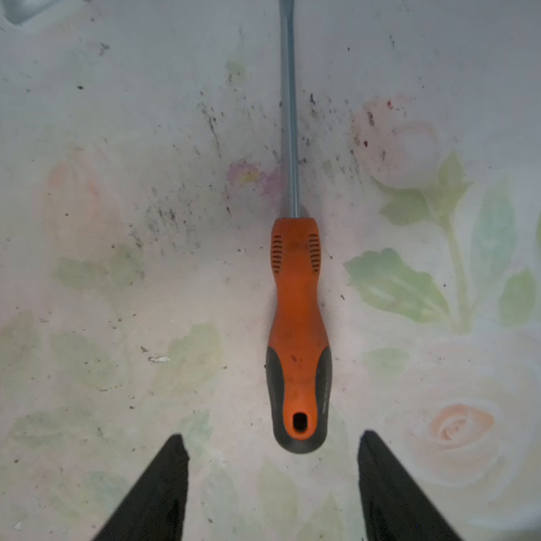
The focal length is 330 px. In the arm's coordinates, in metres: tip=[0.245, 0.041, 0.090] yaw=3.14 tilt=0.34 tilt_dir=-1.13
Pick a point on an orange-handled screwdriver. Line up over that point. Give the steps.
Orange-handled screwdriver: pixel (298, 335)
Going straight down, the gripper lands at: (282, 367)
Offset right in the picture ≈ 0.006 m
Offset up in the picture ≈ 0.012 m
Picture right, in the arm's axes = (cos(yaw), sin(yaw)) = (cos(3.14), sin(3.14)) = (-1.000, 0.002)
Picture up, in the arm's axes = (-sin(yaw), cos(yaw)) = (-0.002, -1.000)
Move = offset right × picture right + offset up × picture up = 0.006 × (-1.000, 0.002) + 0.012 × (-0.002, -1.000) = (-0.006, -0.012) m
New position = tip + move = (0.245, 0.041) + (-0.006, -0.012) = (0.239, 0.029) m
Distance to move = √((-0.006)² + (-0.012)²) = 0.013 m
Lined up to begin with (within 0.02 m)? 0.013 < 0.02, so yes
